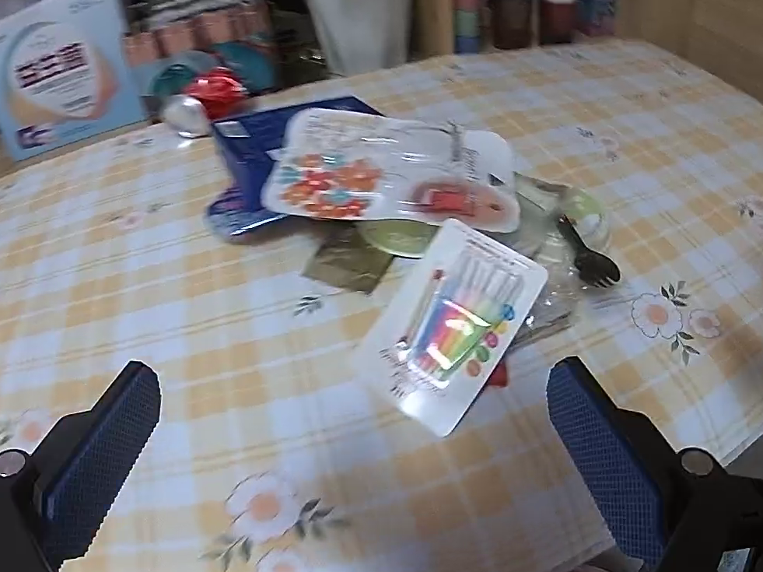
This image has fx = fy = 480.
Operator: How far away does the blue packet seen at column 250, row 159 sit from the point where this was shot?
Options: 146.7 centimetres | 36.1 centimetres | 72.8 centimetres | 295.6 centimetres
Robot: 36.1 centimetres
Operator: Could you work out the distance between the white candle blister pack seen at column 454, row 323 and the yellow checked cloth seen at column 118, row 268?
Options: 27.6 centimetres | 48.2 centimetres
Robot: 27.6 centimetres
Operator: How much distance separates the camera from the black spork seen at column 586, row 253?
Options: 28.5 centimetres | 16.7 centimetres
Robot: 28.5 centimetres
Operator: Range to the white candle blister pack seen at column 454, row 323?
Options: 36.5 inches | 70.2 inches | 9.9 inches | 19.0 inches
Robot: 9.9 inches
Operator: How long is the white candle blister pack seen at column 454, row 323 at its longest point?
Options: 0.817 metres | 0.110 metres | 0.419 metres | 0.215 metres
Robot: 0.110 metres
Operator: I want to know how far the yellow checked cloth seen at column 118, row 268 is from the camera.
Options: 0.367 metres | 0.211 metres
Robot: 0.367 metres
